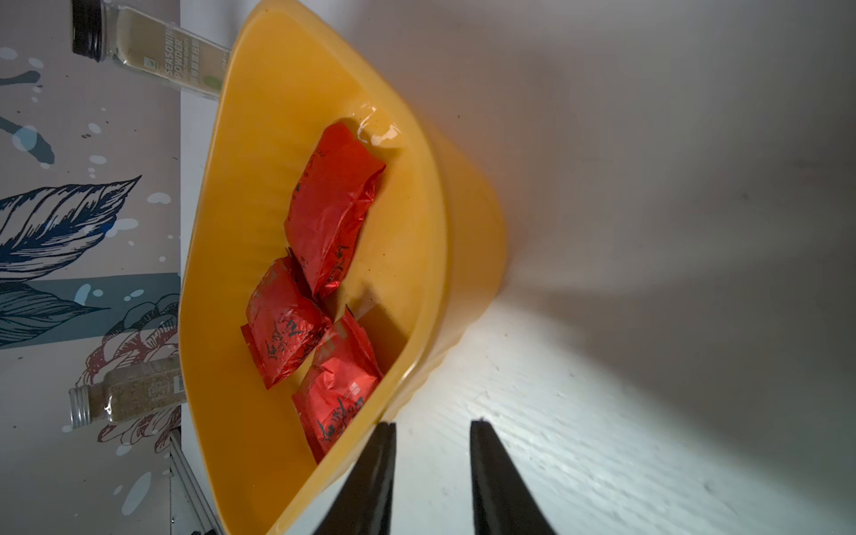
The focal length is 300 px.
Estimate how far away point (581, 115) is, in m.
0.11
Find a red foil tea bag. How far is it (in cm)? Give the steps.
Position in the image: (334, 190)
Edges: (304, 273), (355, 136)
Apparent span = sqrt((355 - 304)**2 + (273 - 136)**2) = 146 px
Actual span ~ 8.0 cm
Depth = focal length * actual span / apparent span = 300 * 8.0 / 146 = 16.4 cm
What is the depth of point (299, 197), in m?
0.18
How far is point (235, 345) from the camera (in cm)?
23.1
